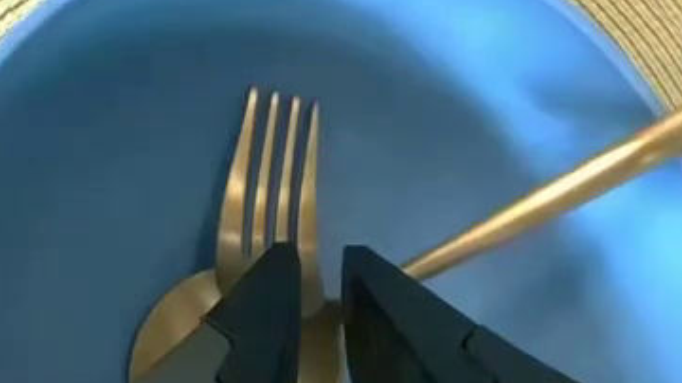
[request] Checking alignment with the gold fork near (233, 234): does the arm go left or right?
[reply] Left.
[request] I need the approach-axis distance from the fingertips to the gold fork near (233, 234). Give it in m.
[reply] About 0.044 m.
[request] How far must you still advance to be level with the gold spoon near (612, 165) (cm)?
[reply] About 0.6 cm.
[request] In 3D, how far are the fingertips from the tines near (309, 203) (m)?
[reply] About 0.050 m.
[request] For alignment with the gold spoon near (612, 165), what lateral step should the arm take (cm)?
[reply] Right 5.0 cm.
